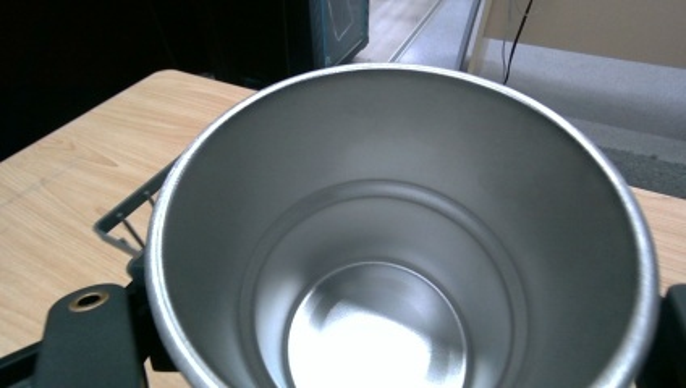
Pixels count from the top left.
Tell me how far into the scene the surface at [376, 44] sits, measured from the camera. (in metres) No need to be exact. Just the number.
2.1

Quick one: the surface at [177, 60] or the basket at [125, 222], which is farther out from the camera?
surface at [177, 60]

I'm trying to tell which is farther from the camera, the surface at [127, 37] or the surface at [188, 52].
surface at [188, 52]

Where along the depth axis is the surface at [571, 68], counting from the camera? (in metres) No need to be exact. Just the number.
1.9

Please compare the surface at [52, 175] and the surface at [110, 120] and say which is nearer to the camera.
surface at [52, 175]

